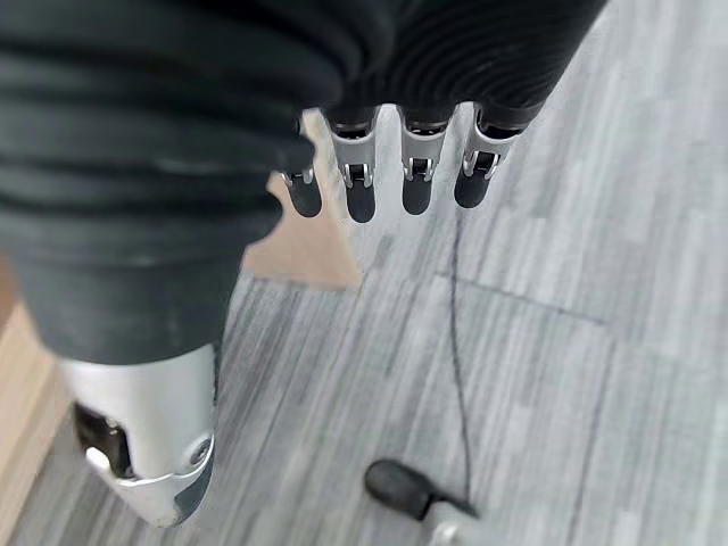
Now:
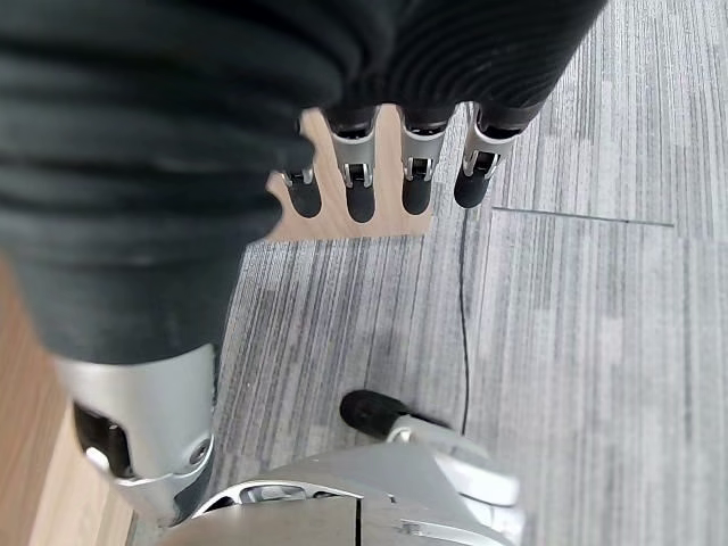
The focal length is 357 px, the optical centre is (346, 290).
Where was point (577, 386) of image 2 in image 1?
[474, 465]
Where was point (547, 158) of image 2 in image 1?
[499, 230]
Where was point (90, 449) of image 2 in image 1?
on the gripper
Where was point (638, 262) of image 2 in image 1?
[562, 354]
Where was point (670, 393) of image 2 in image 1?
[562, 490]
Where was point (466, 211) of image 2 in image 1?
[408, 268]
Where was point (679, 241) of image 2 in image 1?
[607, 341]
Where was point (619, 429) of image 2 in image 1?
[505, 515]
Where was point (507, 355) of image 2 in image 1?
[415, 422]
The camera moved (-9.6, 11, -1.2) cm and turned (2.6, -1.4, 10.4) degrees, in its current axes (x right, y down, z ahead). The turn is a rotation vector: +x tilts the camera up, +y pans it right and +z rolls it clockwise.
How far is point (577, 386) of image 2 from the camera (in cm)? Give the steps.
Same point in image 1: (474, 465)
Lens distortion: small
Corrected for the turn = (474, 465) rotated by (-2.6, 1.4, -10.4) degrees = (519, 459)
Shift in y = 459 - 386 = 73 px
Pixels from centre = 459 - 290 = 169 px
Depth = (focal length * move down - pixels from centre * move ahead) / shift = (357 * 11 - 169 * (-1.2)) / 73 = (3927 - (-202.8)) / 73 = 4129.8 / 73 = 56.6 cm
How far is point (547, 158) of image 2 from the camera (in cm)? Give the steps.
Same point in image 1: (499, 230)
Lens distortion: small
Corrected for the turn = (499, 230) rotated by (-2.6, 1.4, -10.4) degrees = (496, 219)
Shift in y = 219 - 158 = 61 px
Pixels from centre = 219 - 290 = -71 px
Depth = (focal length * move down - pixels from centre * move ahead) / shift = (357 * 11 - (-71) * (-1.2)) / 61 = (3927 - 85.2) / 61 = 3841.8 / 61 = 63.0 cm
